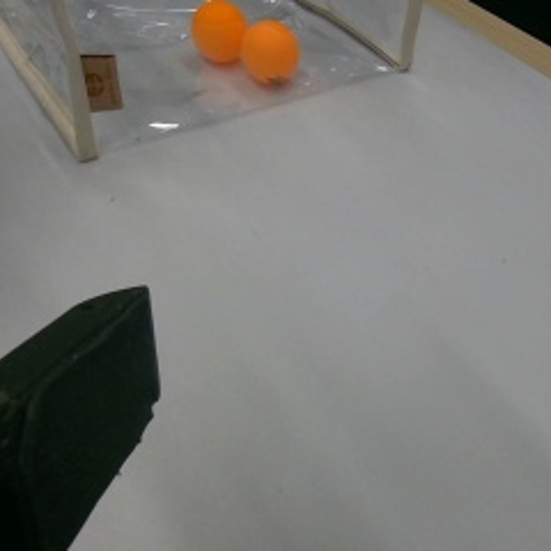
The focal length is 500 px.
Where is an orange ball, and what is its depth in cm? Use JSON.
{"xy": [272, 47], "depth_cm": 32.8}
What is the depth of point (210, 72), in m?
0.358
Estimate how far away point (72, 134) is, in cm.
28.4
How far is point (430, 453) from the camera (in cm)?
19.7
